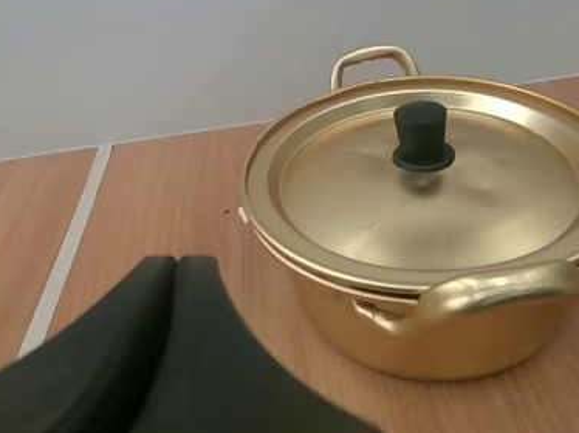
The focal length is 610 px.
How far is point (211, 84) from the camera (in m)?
0.48
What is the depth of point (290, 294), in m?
0.32
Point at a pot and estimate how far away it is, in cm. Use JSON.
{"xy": [440, 211], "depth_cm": 24.7}
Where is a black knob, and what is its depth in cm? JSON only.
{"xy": [423, 152], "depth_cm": 26.7}
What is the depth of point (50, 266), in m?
0.38
